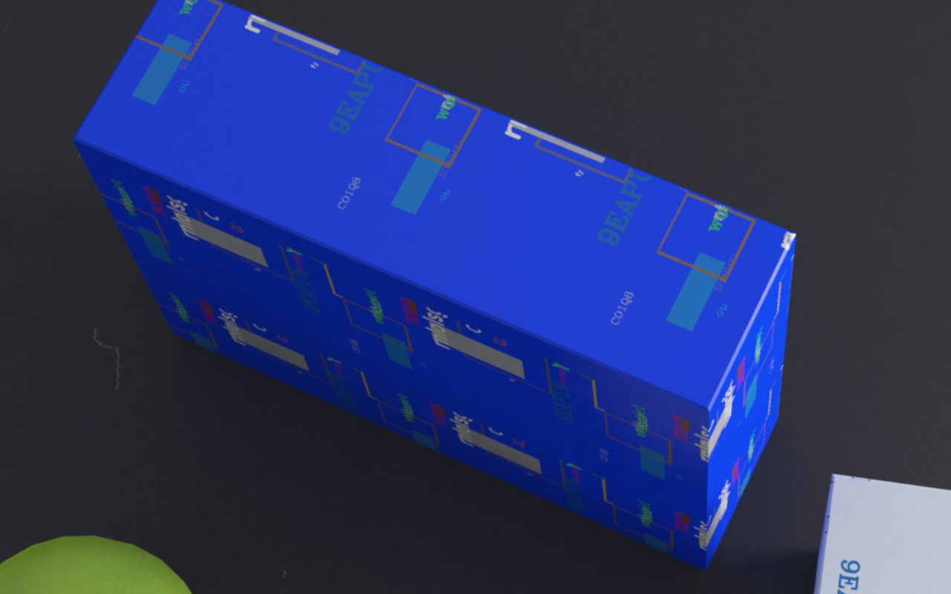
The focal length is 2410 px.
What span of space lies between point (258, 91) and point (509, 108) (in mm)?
180

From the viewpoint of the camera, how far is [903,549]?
71.3 centimetres

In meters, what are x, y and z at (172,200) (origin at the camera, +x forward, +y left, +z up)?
(0.713, 0.090, 0.029)

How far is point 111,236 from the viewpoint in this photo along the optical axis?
2.828ft

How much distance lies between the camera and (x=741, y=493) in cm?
80.3

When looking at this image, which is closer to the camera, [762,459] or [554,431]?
[554,431]

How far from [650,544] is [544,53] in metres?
0.191

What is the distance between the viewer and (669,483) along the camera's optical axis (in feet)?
2.395

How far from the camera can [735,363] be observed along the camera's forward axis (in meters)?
0.667

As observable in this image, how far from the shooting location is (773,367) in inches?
29.39

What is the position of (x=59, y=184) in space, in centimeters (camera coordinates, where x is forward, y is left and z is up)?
(87.2, 15.1, 4.1)

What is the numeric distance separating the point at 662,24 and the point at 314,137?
0.219 m

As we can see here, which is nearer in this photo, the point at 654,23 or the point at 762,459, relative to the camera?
the point at 762,459

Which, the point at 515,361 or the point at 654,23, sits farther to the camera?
the point at 654,23

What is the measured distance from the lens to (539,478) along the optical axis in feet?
2.593

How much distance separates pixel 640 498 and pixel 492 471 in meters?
0.070

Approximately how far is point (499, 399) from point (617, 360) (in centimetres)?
7.9

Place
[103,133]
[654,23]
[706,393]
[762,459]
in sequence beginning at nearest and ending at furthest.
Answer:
[706,393]
[103,133]
[762,459]
[654,23]

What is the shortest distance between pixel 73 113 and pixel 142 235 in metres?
0.140

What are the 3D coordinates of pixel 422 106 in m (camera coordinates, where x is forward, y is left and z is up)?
(0.700, 0.015, 0.055)

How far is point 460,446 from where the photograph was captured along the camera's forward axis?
2.628ft

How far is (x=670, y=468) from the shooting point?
2.349 feet

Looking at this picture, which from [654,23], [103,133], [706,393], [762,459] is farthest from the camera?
[654,23]
